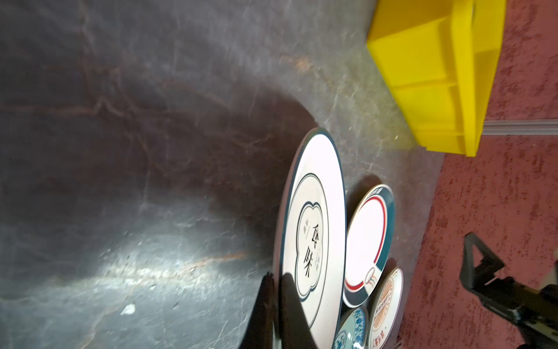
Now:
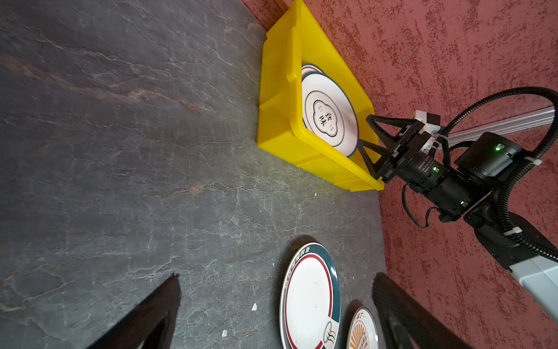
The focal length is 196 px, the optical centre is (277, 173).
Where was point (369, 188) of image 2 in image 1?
[456, 151]
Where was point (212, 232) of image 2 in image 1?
[307, 128]
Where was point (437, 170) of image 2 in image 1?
moved
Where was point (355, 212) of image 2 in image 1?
[418, 175]
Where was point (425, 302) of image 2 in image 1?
[451, 285]
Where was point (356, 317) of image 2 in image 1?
[391, 273]
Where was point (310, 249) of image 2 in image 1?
[381, 192]
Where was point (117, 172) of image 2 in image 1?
out of view
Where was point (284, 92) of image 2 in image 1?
out of view
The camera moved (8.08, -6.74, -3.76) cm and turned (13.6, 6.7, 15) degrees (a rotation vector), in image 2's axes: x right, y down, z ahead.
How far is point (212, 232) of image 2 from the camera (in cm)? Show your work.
Match in image 1: (307, 128)
Lens distortion: small
With the camera's turn undone = (307, 128) rotated by (-13.6, -6.7, -15) degrees = (277, 172)
Shift in x = 277 - 212 = 65 px
Pixels from centre = 277 - 277 = 0 px
Depth = (focal length * move right - pixels from centre * move ahead) / shift = (196 * 8.08 - 0 * (-3.76)) / 65 = (1583.68 - 0) / 65 = 1583.68 / 65 = 24.4 cm
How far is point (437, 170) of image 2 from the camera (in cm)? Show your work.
Match in image 1: it moved, so can't triangulate
Depth ≈ 32.5 cm
